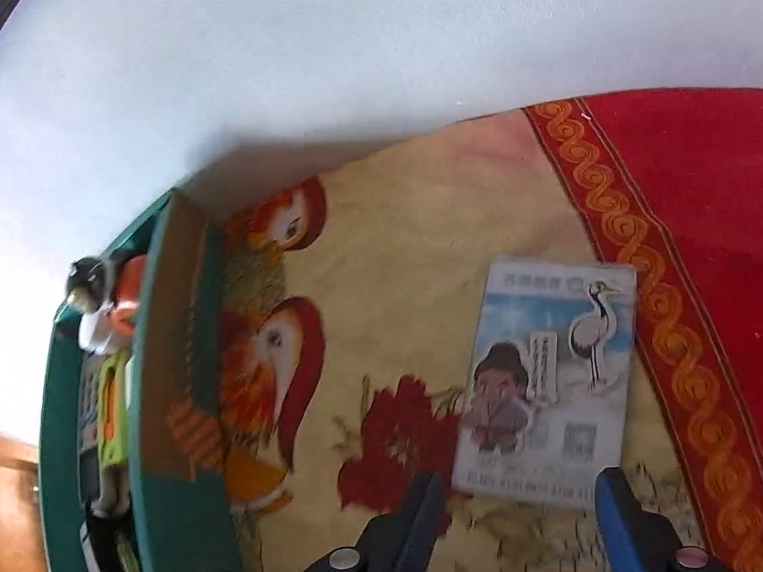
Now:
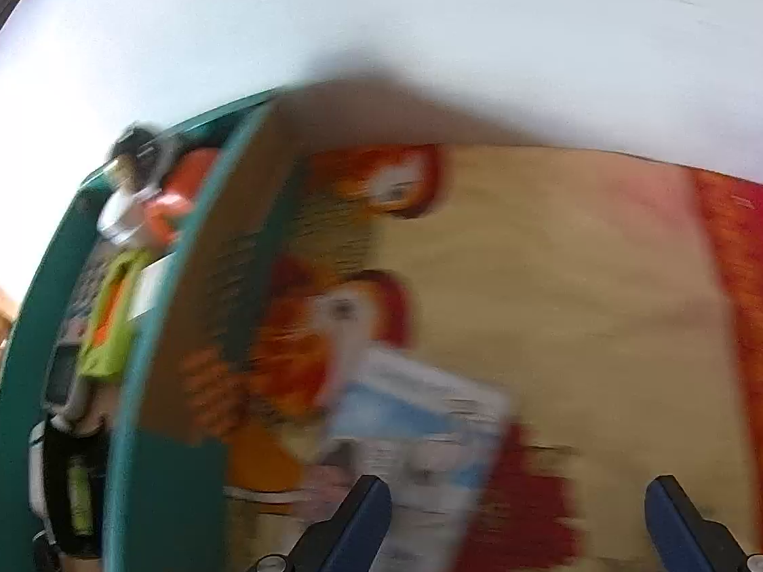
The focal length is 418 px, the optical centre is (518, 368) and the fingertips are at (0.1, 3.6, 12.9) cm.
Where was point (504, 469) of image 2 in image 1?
[414, 420]
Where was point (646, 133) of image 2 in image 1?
[475, 94]
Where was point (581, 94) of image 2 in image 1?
[403, 88]
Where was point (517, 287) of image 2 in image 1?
[395, 270]
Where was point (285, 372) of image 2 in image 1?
[246, 402]
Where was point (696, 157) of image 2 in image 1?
[530, 95]
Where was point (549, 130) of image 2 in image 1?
[394, 127]
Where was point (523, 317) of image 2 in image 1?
[405, 292]
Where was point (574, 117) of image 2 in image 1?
[407, 109]
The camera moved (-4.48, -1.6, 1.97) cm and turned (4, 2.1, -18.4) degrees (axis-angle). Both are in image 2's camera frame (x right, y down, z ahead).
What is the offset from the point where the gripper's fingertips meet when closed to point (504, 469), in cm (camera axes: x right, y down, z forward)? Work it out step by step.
Same point in image 1: (414, 420)
Lens distortion: small
With the camera's turn undone = (414, 420) rotated by (-4, -2.1, 18.4) degrees = (381, 411)
Disparity in x = 381 − 504 = -123 px
Pixels from centre = 381 − 518 = -137 px
Depth = (focal length × move right − pixels from centre × move ahead) / disparity = (418 × (-4.48) − (-137) × 1.97) / (-123) = (-1872.64 − (-269.89)) / (-123) = -1602.75 / (-123) = 13.0 cm
Right of the camera = (x − centre x) × depth / focal length = (504 − 518) × 13.0 / 418 = -0.4 cm
Down from the camera = (y − centre y) × depth / focal length = (469 − 368) × 13.0 / 418 = 3.1 cm
Offset = (right, down, depth) − fingertips = (-0.4, 3.1, 13.0) − (0.1, 3.6, 12.9) = (-0.5, -0.5, 0.1) cm
Would the fingertips close on that exact spot? yes
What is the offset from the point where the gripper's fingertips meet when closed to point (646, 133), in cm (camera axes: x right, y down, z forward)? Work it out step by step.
Same point in image 1: (475, 94)
Lens distortion: too large to triangulate
Depth by eye ≈ 16.4 cm
Right of the camera ≈ 5.9 cm
Down from the camera ≈ -10.8 cm
Offset = (right, down, depth) − fingertips = (5.9, -10.8, 16.4) − (0.1, 3.6, 12.9) = (5.8, -14.4, 3.5) cm
Would the fingertips close on that exact spot? no
